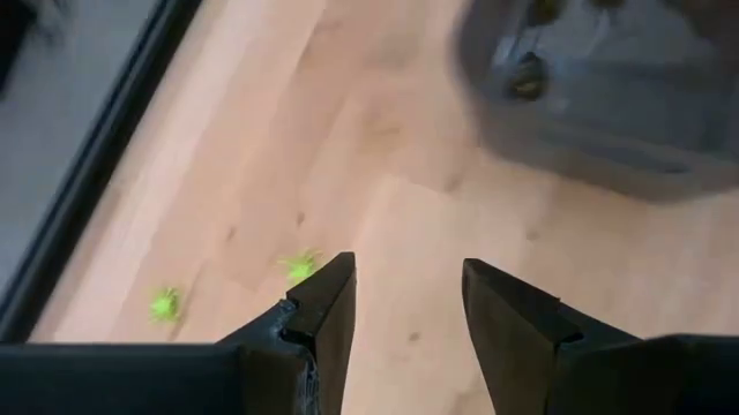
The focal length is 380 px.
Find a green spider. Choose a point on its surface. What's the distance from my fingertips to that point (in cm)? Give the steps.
Where the fingertips would meet: at (407, 276), depth: about 11.0 cm
Green spider: at (165, 304), depth: about 25.6 cm
Forward = object depth - fingertip depth = 25.6 - 11.0 = 14.6 cm
Right of the fingertips: about -15.3 cm
Down from the fingertips: about 4.5 cm
Straight-line distance = sqrt(forward^2 + right^2 + down^2) = sqrt(14.6^2 + (-15.3)^2 + 4.5^2) = 21.6 cm
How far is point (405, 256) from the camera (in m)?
0.221
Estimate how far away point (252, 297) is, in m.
0.241
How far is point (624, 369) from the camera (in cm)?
4.6
